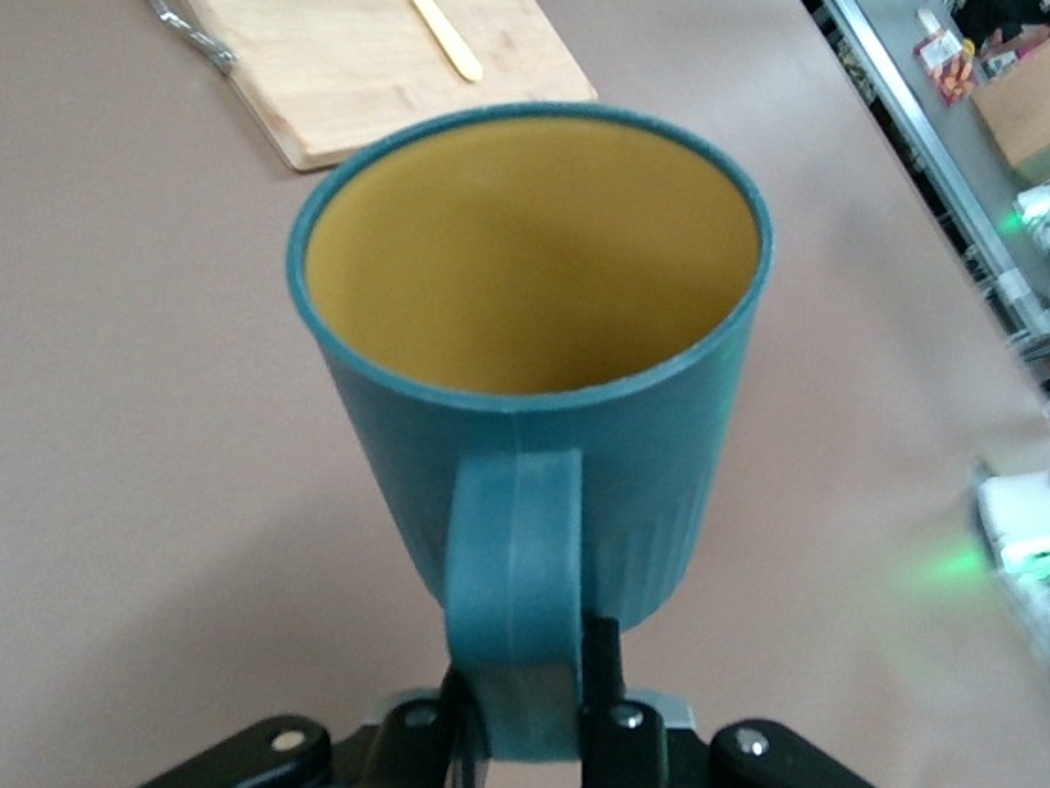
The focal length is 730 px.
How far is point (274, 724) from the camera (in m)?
0.111
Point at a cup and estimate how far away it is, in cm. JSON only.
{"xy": [528, 281], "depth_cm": 16.4}
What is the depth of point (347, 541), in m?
0.324
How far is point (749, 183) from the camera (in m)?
0.135
